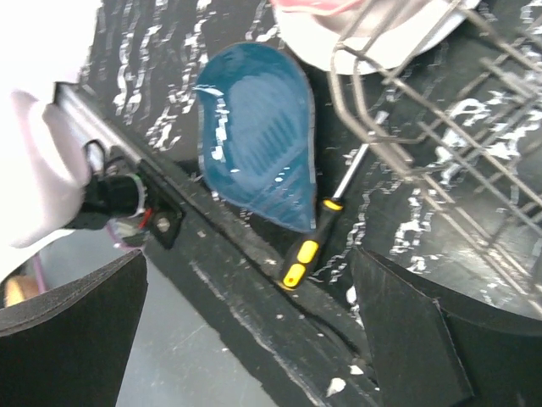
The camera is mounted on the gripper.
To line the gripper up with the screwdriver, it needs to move 49 mm to the right.
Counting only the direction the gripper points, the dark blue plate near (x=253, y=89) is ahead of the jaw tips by 253 mm.
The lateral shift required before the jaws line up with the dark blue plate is 3 mm to the right.
